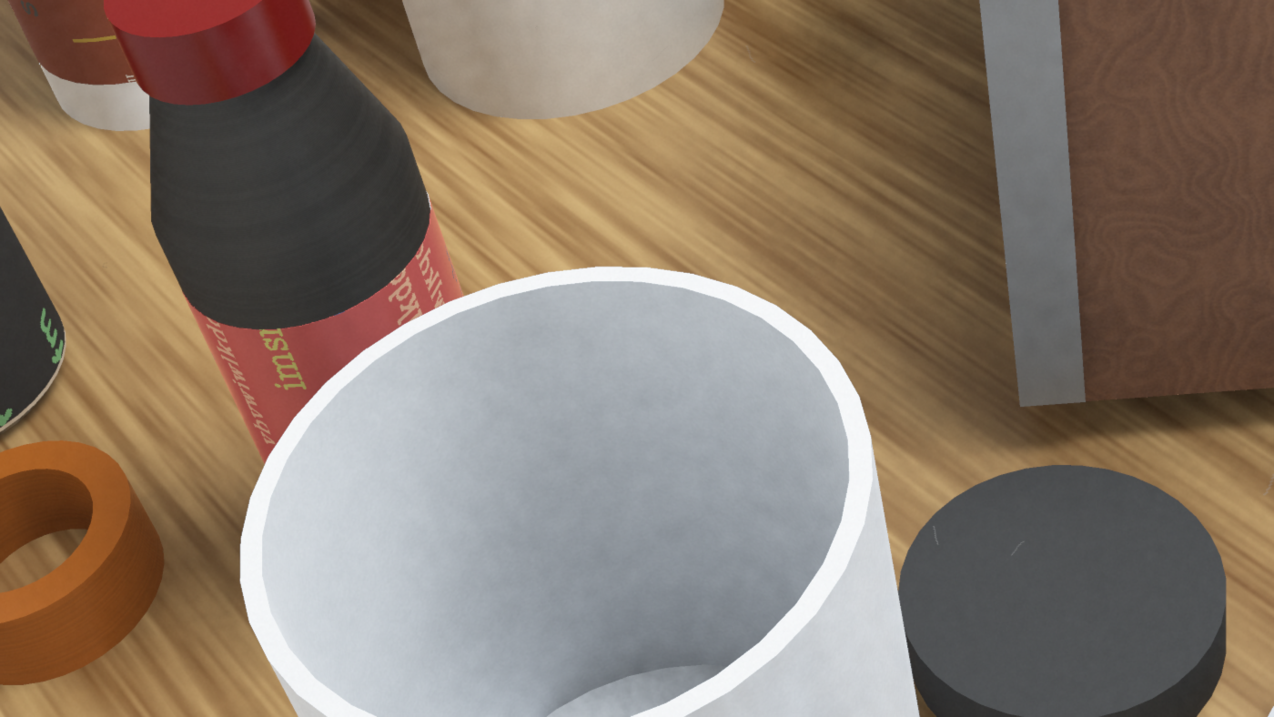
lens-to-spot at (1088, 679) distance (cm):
34.6
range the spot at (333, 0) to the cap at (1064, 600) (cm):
28.8
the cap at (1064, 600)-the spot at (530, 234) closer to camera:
cap at (1064, 600)
